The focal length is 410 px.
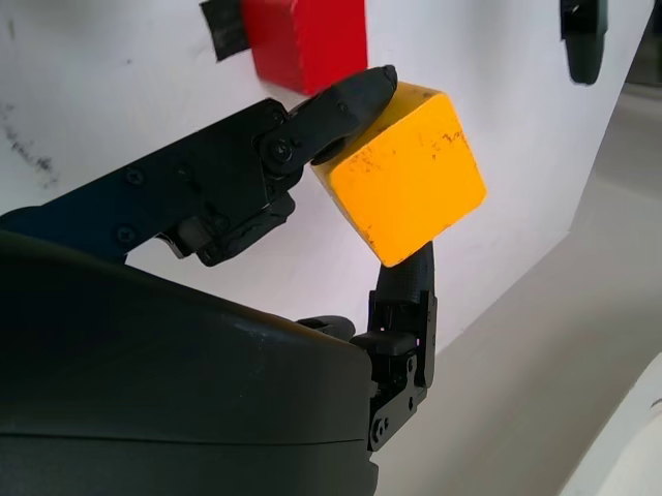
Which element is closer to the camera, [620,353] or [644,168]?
[620,353]

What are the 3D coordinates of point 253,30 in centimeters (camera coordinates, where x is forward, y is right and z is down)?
(22.2, -4.7, -12.0)

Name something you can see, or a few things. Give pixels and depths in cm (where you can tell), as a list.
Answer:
- yellow block (407,169)
- red block (306,39): 19.8 cm

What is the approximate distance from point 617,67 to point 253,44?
2.146 feet

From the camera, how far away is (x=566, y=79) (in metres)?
0.54

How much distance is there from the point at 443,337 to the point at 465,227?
0.764 ft

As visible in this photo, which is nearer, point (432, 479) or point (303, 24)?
point (303, 24)

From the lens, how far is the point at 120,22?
188 mm

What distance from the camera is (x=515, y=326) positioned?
1.03 meters

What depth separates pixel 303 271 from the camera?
0.37 m

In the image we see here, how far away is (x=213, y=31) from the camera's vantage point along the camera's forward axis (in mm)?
217

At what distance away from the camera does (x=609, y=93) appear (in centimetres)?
66.9

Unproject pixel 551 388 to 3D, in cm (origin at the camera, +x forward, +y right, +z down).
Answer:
(91.3, 48.0, 31.5)

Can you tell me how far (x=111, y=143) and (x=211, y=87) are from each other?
0.205ft

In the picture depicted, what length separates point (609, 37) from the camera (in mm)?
562

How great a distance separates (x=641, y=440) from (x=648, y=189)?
2.882 feet

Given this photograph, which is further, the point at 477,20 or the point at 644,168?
the point at 644,168

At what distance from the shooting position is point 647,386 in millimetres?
673
